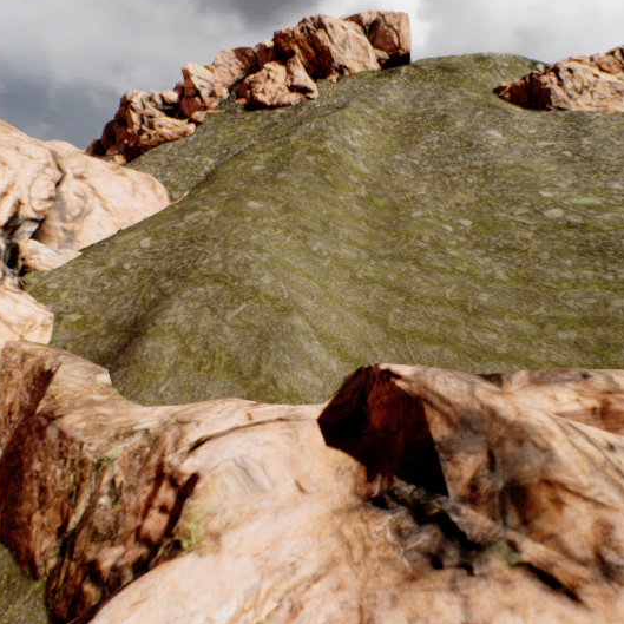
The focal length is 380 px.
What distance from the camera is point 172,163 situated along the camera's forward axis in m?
50.6

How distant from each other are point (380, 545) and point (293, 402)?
5.82m

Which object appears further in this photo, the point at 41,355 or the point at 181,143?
the point at 181,143

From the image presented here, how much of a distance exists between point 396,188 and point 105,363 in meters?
24.8

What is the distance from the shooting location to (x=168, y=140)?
56721 mm

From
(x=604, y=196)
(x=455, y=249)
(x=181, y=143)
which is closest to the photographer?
(x=455, y=249)

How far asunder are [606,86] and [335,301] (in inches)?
1966

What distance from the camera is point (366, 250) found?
911 inches

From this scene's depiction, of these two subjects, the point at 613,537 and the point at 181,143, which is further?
the point at 181,143

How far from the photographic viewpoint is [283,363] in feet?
46.8

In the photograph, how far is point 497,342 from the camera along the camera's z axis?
51.9 feet

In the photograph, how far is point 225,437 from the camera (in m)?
10.4

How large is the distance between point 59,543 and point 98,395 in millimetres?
4241

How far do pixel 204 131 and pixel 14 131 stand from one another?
1500 inches

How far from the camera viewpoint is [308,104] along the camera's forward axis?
58.6m

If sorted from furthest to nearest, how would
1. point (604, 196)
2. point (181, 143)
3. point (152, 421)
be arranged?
point (181, 143), point (604, 196), point (152, 421)

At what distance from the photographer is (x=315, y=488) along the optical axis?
10.0 m

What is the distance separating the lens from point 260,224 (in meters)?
22.5

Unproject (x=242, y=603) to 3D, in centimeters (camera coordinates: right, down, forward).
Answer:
(-124, 524, 728)

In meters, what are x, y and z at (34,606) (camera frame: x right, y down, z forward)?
(-6.42, 6.82, 9.60)

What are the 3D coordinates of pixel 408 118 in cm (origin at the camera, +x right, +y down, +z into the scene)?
(1231, -2461, 4581)

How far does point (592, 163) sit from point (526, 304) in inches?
838
